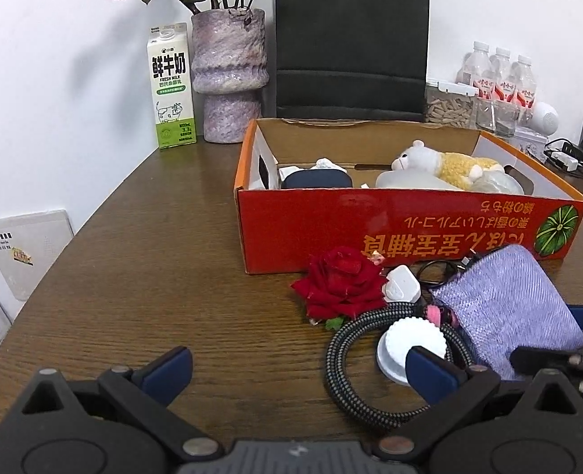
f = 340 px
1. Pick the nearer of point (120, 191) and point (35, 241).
point (120, 191)
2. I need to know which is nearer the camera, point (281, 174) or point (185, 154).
point (281, 174)
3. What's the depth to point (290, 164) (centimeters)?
44.0
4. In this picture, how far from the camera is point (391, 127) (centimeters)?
41.7
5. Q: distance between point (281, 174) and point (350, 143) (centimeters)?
11.0
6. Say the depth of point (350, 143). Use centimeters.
42.9
